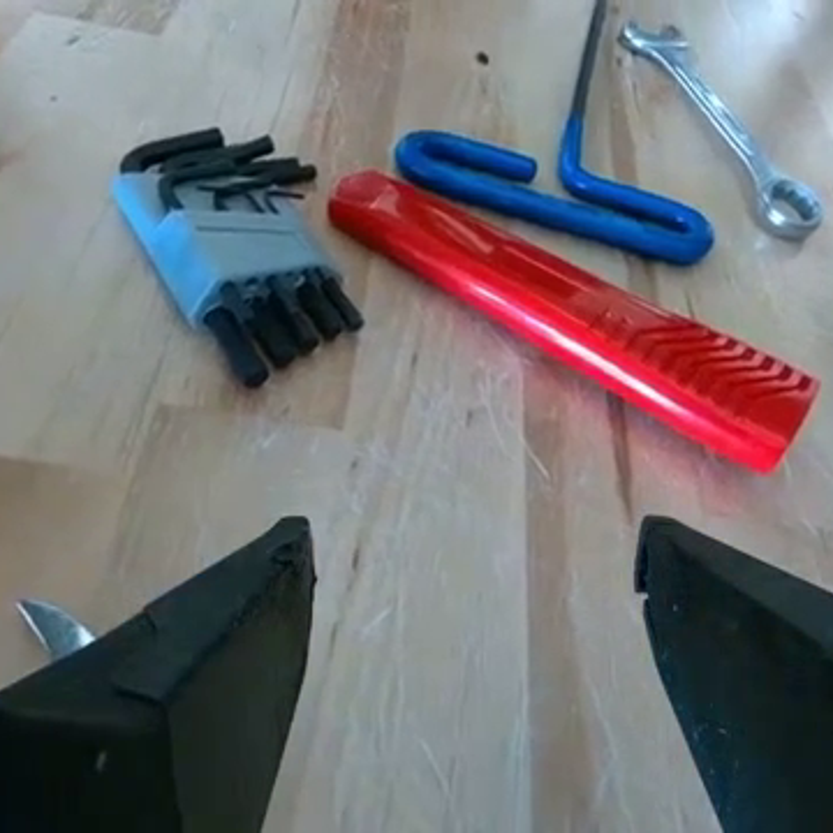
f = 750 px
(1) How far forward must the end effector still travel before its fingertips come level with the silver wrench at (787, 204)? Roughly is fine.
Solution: 17 cm.
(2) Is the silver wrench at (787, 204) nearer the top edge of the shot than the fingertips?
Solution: Yes.
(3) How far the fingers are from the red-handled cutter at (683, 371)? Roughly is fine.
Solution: 10 cm.
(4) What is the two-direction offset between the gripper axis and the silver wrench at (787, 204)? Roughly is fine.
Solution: 12 cm to the right; 4 cm up.
